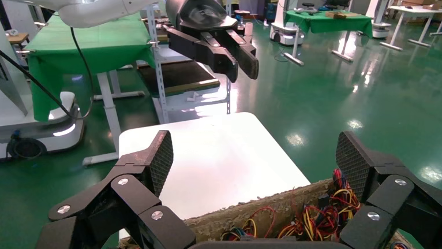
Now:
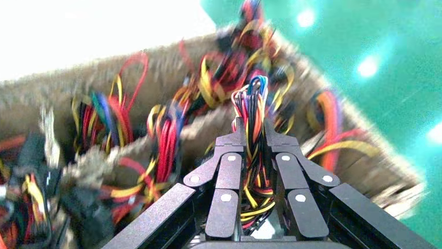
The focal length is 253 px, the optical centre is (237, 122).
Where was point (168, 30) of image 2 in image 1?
[251, 158]
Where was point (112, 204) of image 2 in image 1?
out of view
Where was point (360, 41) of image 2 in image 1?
[418, 157]
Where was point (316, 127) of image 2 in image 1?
out of view
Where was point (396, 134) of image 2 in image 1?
out of view
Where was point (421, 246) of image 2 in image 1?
out of view
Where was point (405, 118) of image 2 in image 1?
out of view
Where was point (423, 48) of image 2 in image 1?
out of view
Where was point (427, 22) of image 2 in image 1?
out of view
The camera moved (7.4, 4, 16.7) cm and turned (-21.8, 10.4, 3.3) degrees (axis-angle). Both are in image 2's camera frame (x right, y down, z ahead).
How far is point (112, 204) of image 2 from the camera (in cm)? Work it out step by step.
Match in image 1: out of view, so can't triangulate
Depth ≈ 22.1 cm
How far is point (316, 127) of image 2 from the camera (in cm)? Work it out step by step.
Match in image 1: out of view, so can't triangulate
Depth ≈ 27.8 cm
